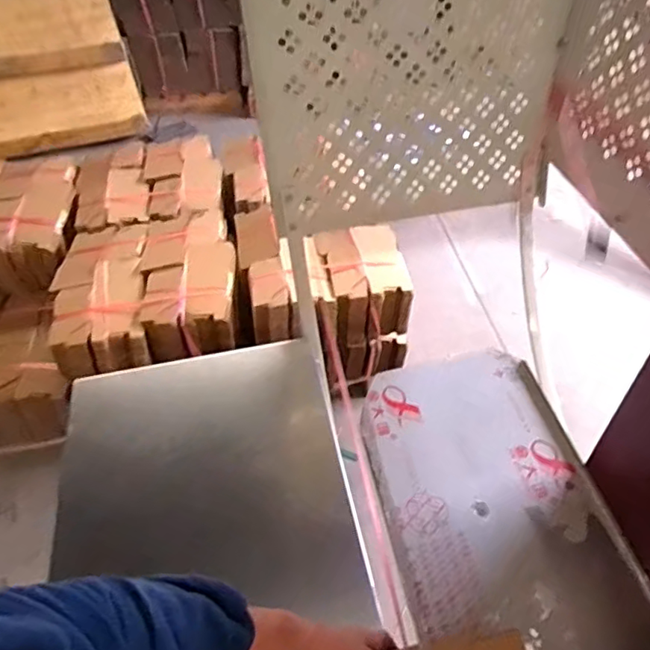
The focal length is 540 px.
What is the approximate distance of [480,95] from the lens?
0.975 metres

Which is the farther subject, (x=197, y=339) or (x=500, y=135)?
(x=197, y=339)

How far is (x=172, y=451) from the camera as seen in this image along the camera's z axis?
862mm

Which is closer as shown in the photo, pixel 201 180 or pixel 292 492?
pixel 292 492

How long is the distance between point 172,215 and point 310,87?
92.1 cm

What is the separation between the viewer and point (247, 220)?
66.24 inches

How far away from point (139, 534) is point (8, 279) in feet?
4.025

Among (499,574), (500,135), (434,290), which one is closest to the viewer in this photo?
(499,574)

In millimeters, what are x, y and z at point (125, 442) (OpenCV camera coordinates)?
(-287, 172, 838)

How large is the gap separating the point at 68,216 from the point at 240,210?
0.528 metres

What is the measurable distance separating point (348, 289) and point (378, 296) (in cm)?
8.8

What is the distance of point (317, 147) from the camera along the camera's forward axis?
0.980 meters

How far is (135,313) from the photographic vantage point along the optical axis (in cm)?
140.9

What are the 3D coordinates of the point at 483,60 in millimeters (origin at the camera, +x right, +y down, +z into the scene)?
(286, -474, 930)

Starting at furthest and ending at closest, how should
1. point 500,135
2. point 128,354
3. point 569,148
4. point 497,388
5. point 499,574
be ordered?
1. point 128,354
2. point 500,135
3. point 497,388
4. point 569,148
5. point 499,574

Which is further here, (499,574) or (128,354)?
(128,354)

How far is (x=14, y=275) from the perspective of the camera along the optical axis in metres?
1.747

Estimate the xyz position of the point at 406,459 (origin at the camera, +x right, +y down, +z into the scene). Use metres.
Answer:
(0.133, 0.211, 0.847)

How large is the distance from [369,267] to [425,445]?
722 mm

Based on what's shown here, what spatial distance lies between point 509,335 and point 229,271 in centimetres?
108.8

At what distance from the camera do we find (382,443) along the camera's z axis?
0.867 metres

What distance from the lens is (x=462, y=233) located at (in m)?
2.347

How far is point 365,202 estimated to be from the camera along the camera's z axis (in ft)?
3.456
